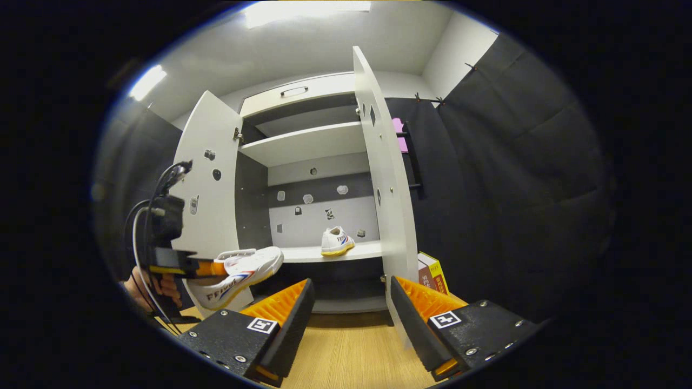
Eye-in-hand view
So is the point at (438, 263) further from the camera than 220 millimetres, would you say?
yes

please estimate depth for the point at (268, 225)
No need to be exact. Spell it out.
seven hundred seventy-six millimetres

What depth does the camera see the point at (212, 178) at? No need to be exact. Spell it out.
four hundred seven millimetres

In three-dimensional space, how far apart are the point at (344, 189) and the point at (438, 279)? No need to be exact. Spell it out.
five hundred eighty-four millimetres

